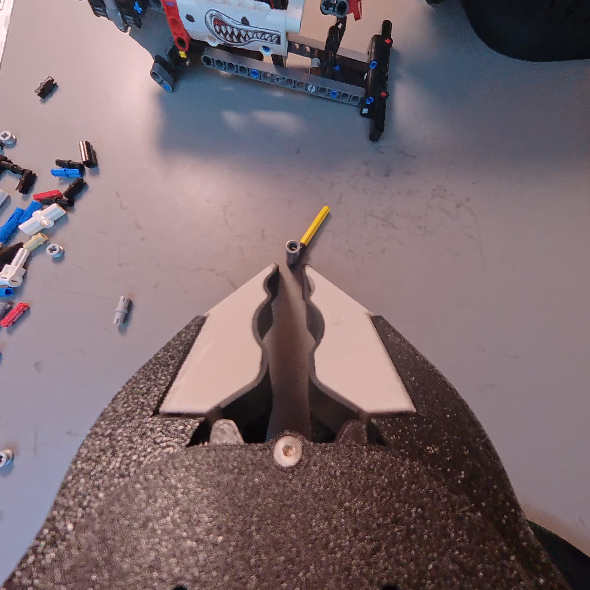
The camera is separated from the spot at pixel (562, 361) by 5.7 in.
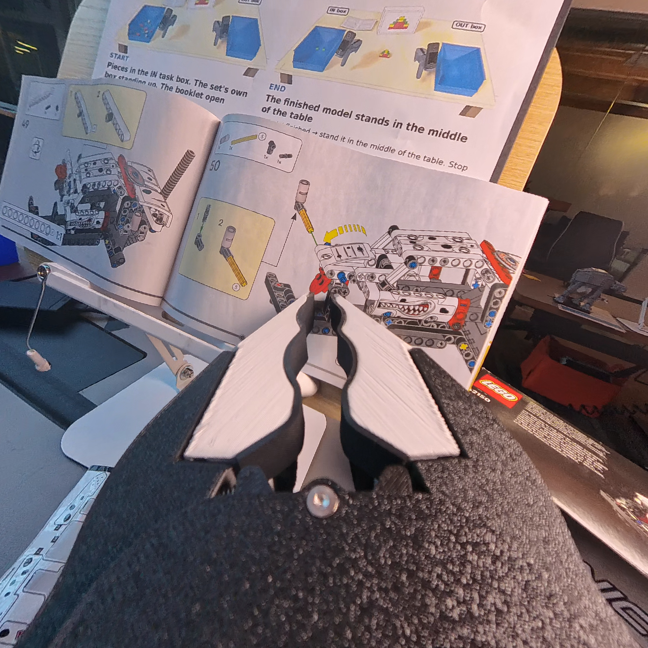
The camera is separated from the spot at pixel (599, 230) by 84.6 in.
